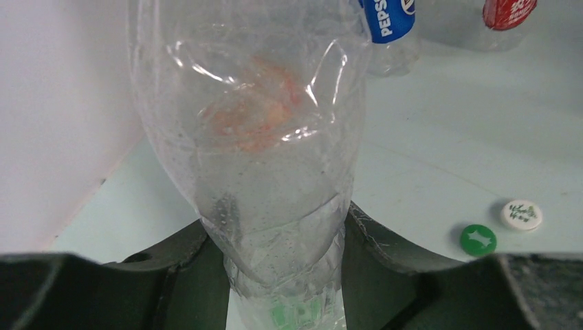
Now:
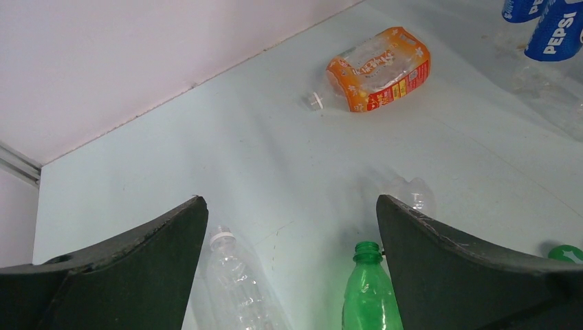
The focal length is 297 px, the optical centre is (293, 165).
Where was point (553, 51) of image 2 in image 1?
[389, 31]
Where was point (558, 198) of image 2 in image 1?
[453, 173]
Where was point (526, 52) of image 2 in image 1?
[372, 38]
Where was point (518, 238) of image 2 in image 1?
[429, 233]
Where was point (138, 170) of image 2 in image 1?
hidden
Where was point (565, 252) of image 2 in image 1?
[470, 235]
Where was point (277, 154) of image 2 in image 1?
hidden
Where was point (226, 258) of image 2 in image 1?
out of view
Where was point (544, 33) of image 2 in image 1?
[372, 19]
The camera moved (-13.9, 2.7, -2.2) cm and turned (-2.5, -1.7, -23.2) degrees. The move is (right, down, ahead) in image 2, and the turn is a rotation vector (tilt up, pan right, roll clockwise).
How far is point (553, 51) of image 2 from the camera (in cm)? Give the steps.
Match in image 1: (389, 31)
Lens distortion: small
Corrected for the turn = (389, 31) rotated by (2.5, 1.7, 23.2) degrees = (450, 66)
Disparity in x = 450 - 553 = -103 px
Pixels from centre = 450 - 293 = 157 px
Depth = (focal length * move right - pixels from centre * move ahead) / disparity = (297 * (-13.9) - 157 * (-2.2)) / (-103) = (-4128.3 - (-345.4)) / (-103) = -3782.9 / (-103) = 36.7 cm
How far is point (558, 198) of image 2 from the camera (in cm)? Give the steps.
Match in image 1: (453, 173)
Lens distortion: small
Corrected for the turn = (453, 173) rotated by (2.5, 1.7, 23.2) degrees = (450, 225)
Disparity in x = 450 - 558 = -108 px
Pixels from centre = 450 - 293 = 157 px
Depth = (focal length * move right - pixels from centre * move ahead) / disparity = (297 * (-13.9) - 157 * (-2.2)) / (-108) = (-4128.3 - (-345.4)) / (-108) = -3782.9 / (-108) = 35.0 cm
